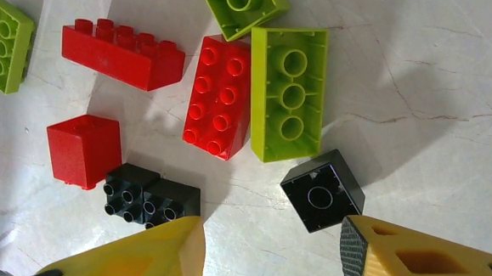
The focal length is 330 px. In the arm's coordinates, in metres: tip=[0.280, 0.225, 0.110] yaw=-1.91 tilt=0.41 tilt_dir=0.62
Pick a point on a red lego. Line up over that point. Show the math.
Red lego: at (129, 57)
Spot straight below the gripper: (332, 134)
Offset right in the picture ≈ -0.103 m
Offset up in the picture ≈ 0.043 m
Picture right, in the arm's axes = (cos(yaw), sin(yaw)) = (cos(-1.91), sin(-1.91)) = (-0.333, -0.943)
Picture up, in the arm's axes = (-sin(yaw), cos(yaw)) = (0.943, -0.333)
Move = offset right × picture right + offset up × picture up = -0.103 × (-0.333, -0.943) + 0.043 × (0.943, -0.333) = (0.075, 0.083) m
Target = tip + move = (0.280, 0.225) + (0.075, 0.083) = (0.355, 0.308) m
Distance to move = √(0.075² + 0.083²) = 0.112 m
Already lined up (within 0.02 m)? 0.112 ≥ 0.02, so no
